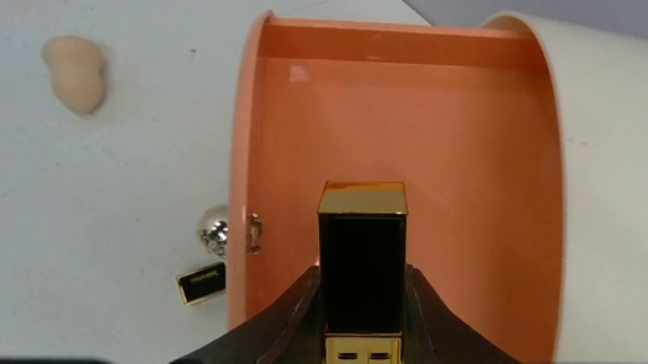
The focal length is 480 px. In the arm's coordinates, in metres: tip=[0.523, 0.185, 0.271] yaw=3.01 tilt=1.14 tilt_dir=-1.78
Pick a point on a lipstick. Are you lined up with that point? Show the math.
Lipstick: at (361, 260)
Going straight down, the gripper lands at: (365, 277)
Offset right in the picture ~ -0.004 m
Offset up in the picture ~ 0.001 m
Picture right, in the arm's axes = (cos(yaw), sin(yaw)) = (cos(3.01), sin(3.01)) = (-0.991, 0.131)
Picture up, in the arm's axes = (-sin(yaw), cos(yaw)) = (-0.131, -0.991)
Move = offset right * picture right + offset up * picture up = -0.004 * (-0.991, 0.131) + 0.001 * (-0.131, -0.991) = (0.004, -0.002) m
Goal = tip + move = (0.523, 0.185) + (0.004, -0.002) = (0.527, 0.183) m
Distance to move = sqrt(0.004**2 + (-0.002)**2) = 0.004 m
Lined up (within 0.02 m)? 0.004 < 0.02, so yes
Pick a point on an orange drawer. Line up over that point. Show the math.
Orange drawer: at (410, 106)
Going straight down, the gripper lands at: (365, 277)
Offset right in the picture ~ 0.023 m
Offset up in the picture ~ 0.082 m
Picture right, in the arm's axes = (cos(yaw), sin(yaw)) = (cos(3.01), sin(3.01)) = (-0.991, 0.131)
Picture up, in the arm's axes = (-sin(yaw), cos(yaw)) = (-0.131, -0.991)
Move = offset right * picture right + offset up * picture up = 0.023 * (-0.991, 0.131) + 0.082 * (-0.131, -0.991) = (-0.034, -0.078) m
Goal = tip + move = (0.523, 0.185) + (-0.034, -0.078) = (0.489, 0.107) m
Distance to move = sqrt((-0.034)**2 + (-0.078)**2) = 0.085 m
Lined up before moving (within 0.02 m)? 0.085 >= 0.02, so no
